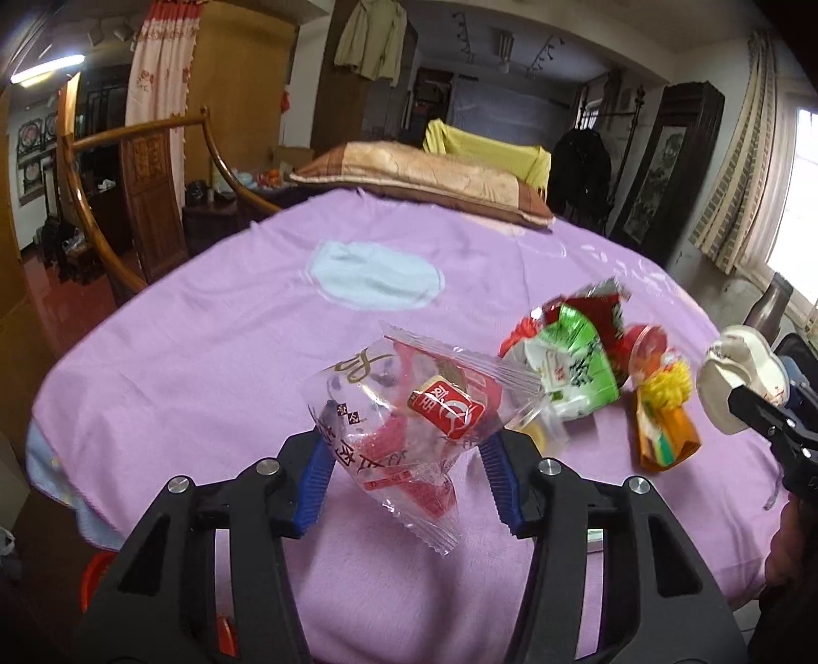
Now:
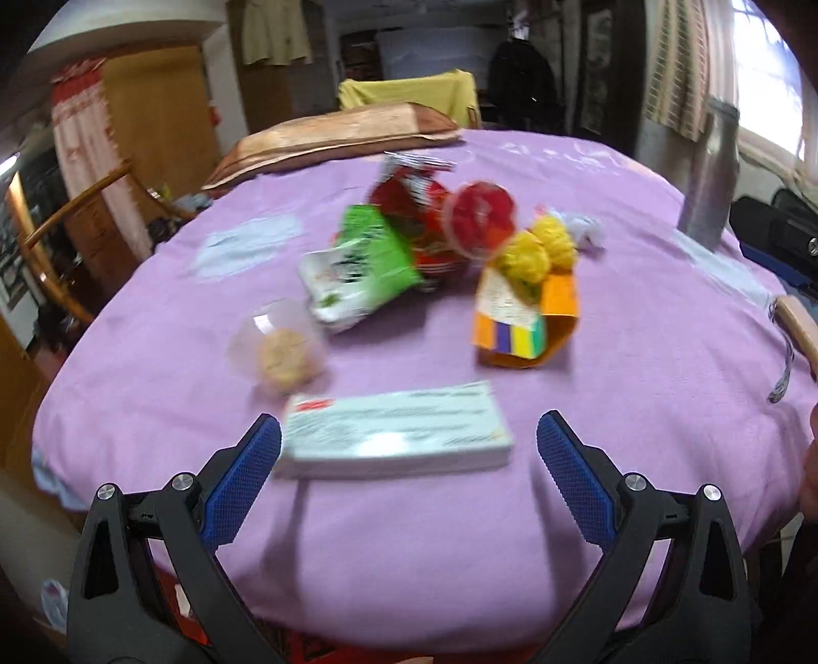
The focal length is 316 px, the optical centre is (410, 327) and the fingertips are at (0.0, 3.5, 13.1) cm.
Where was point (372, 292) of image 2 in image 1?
[591, 399]
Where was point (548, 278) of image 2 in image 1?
[675, 409]
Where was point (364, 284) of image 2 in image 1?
[584, 389]
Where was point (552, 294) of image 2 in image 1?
[681, 423]
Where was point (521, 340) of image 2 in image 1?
[657, 452]
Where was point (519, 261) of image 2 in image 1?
[664, 393]
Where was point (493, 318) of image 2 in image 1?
[644, 433]
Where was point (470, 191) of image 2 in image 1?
[651, 332]
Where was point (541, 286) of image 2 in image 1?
[671, 413]
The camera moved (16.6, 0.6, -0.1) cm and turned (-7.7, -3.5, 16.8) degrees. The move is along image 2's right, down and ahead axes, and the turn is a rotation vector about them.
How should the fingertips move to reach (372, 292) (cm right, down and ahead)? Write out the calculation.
In image 1: (591, 399)
Lens distortion: too large to triangulate
Depth ~ 18.4 cm
Right of the camera = (x - centre x) * depth / focal length = (372 - 410) * 18.4 / 316 = -2.2 cm
Down from the camera = (y - centre y) * depth / focal length = (292 - 327) * 18.4 / 316 = -2.0 cm
Offset = (right, down, depth) - fingertips = (-2.2, -2.0, 18.4) - (0.0, 3.5, 13.1) = (-2.2, -5.5, 5.3) cm
If I closed now, would that point be between the fingertips? no
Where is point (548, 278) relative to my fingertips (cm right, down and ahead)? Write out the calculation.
In image 1: (675, 409)
Lens distortion: too large to triangulate
Depth ~ 18.8 cm
Right of the camera ~ 8.9 cm
Down from the camera ~ -3.2 cm
Offset = (right, down, depth) - fingertips = (8.9, -3.2, 18.8) - (0.0, 3.5, 13.1) = (8.9, -6.7, 5.7) cm
If I closed now, would that point be between the fingertips? no
